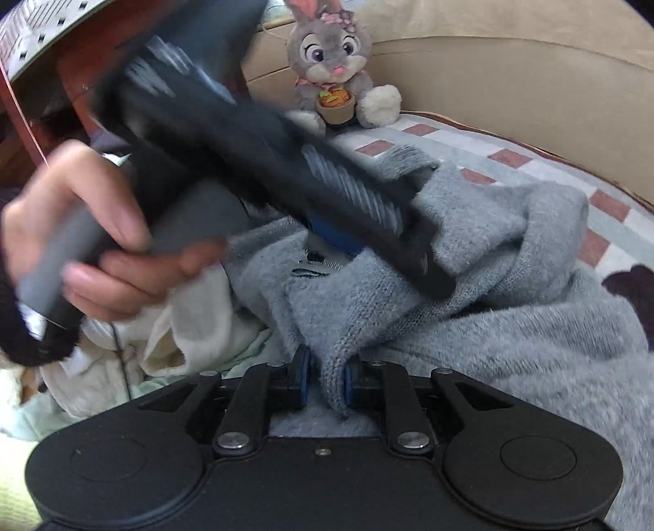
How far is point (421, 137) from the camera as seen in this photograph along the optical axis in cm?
53.9

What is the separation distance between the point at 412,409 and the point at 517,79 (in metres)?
0.589

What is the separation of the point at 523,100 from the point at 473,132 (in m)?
0.139

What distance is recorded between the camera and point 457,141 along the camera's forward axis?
49.1 cm

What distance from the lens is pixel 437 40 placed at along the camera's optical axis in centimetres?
43.9

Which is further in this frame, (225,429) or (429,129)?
(429,129)

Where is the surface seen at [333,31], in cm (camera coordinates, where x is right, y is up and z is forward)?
(2.4, 50.7, 44.9)

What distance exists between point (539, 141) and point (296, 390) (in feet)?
1.948

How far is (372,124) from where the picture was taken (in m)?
0.642

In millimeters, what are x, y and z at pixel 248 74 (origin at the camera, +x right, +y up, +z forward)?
(-195, 575, 663)

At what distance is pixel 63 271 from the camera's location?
3.77 inches

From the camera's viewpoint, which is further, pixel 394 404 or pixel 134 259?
pixel 134 259

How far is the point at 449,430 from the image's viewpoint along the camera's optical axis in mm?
69

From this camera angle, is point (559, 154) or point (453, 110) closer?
point (559, 154)

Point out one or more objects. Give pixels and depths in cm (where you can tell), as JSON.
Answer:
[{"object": "checked blanket", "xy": [450, 139], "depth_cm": 50.3}, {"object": "grey garment", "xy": [511, 327]}, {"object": "grey plush rabbit", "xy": [331, 61], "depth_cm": 49.5}]

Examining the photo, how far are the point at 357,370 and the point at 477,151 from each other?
1.662ft

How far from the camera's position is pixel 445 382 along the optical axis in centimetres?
8.4

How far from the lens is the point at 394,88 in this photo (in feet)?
1.899
